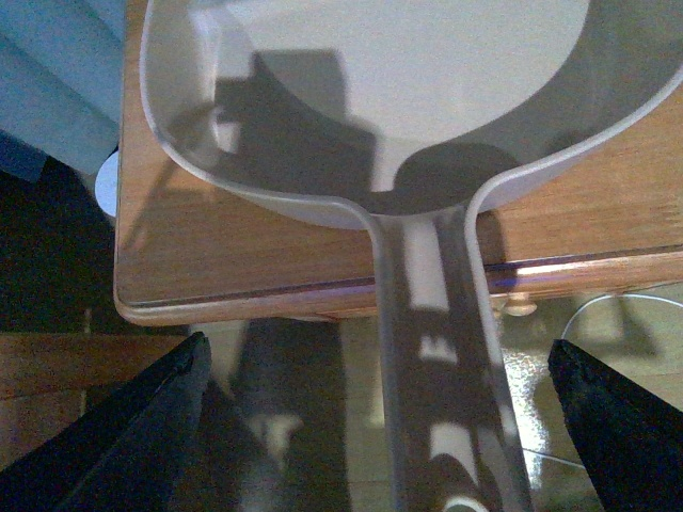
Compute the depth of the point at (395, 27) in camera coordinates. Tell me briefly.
The point at (395, 27) sits about 20.9 cm away.
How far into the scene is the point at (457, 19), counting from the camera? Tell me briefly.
It's about 20.4 cm away.
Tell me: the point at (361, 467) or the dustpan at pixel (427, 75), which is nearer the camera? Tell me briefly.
The dustpan at pixel (427, 75) is closer.
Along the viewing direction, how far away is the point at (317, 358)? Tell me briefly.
Depth: 71.1 cm.
